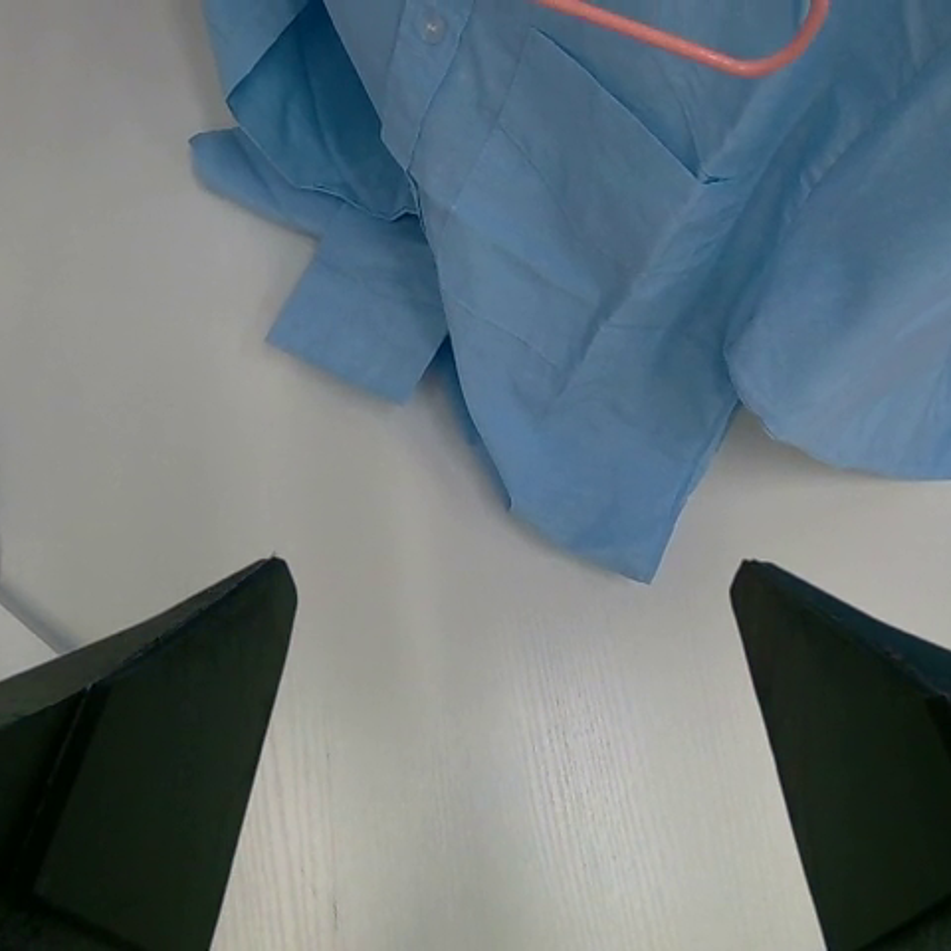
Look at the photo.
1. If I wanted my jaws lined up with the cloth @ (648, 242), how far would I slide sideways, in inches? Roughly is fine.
2 to the right
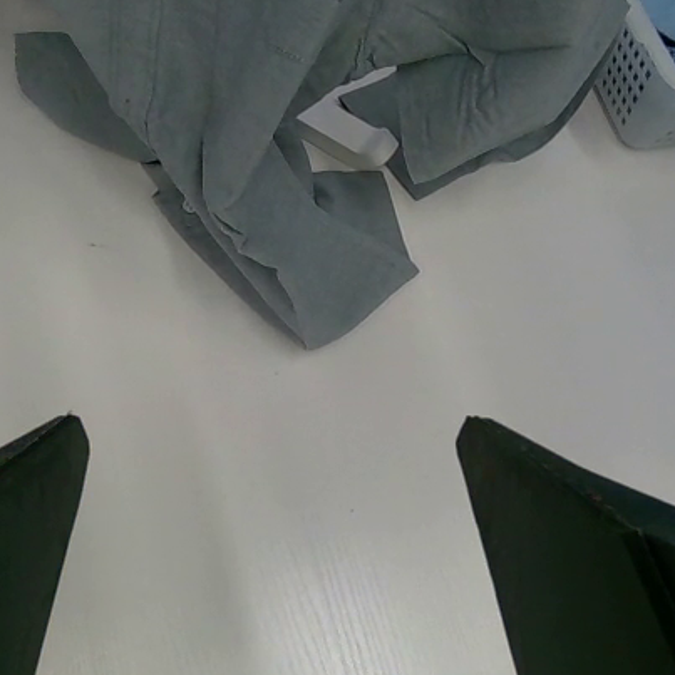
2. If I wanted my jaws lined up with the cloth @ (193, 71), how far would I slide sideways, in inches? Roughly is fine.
2 to the left
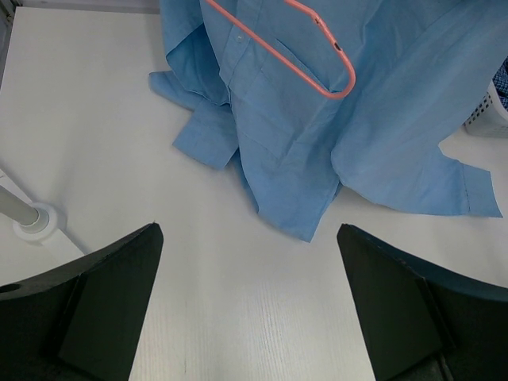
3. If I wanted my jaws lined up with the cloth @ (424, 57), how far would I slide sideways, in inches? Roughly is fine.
6 to the right
